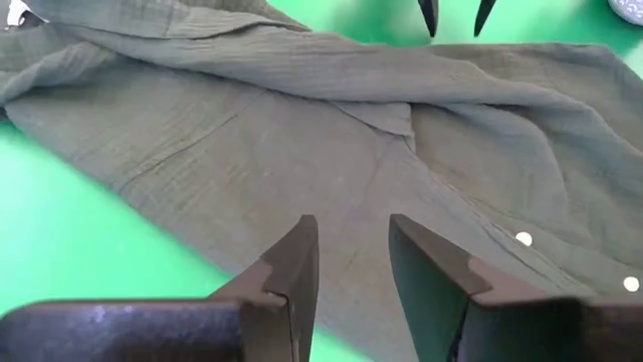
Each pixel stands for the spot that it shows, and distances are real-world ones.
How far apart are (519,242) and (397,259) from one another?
22.2cm

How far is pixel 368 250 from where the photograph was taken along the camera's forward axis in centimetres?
24.0

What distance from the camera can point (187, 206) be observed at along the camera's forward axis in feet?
0.761

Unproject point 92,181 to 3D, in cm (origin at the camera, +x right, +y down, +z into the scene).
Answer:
(-16.9, 0.0, 23.9)

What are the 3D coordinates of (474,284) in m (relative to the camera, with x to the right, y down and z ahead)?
(0.029, 0.020, 0.062)

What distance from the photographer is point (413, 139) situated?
0.885ft

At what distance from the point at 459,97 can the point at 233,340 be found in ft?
0.985

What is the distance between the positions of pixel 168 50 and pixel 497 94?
28.8 cm

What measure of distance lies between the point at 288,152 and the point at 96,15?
18.9cm

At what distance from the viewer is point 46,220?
8.86 inches

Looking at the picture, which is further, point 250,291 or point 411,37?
point 411,37

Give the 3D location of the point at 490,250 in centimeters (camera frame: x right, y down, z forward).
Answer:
(13.6, 5.5, 26.0)

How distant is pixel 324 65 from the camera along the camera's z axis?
27.5 cm

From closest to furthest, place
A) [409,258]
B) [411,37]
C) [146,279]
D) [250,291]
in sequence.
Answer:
[250,291] < [409,258] < [146,279] < [411,37]

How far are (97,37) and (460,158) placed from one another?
1.034 feet

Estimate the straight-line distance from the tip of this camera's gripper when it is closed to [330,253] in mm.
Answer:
129

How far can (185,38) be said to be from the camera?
0.892 ft

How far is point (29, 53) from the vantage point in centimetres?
26.1

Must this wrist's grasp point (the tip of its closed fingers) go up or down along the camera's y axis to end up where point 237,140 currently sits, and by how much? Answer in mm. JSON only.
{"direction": "up", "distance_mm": 50}

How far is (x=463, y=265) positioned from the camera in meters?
0.070

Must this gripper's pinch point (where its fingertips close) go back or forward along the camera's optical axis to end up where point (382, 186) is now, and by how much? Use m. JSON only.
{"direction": "forward", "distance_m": 0.147}

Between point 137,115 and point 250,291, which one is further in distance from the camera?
point 137,115

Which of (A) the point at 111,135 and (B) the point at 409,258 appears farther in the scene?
(A) the point at 111,135

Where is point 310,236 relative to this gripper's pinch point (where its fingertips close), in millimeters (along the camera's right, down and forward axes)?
(-13, -4, -22)

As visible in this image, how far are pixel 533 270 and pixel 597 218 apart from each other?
85mm

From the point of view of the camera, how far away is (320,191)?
0.803ft

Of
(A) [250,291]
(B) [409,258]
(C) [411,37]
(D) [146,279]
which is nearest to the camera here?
(A) [250,291]
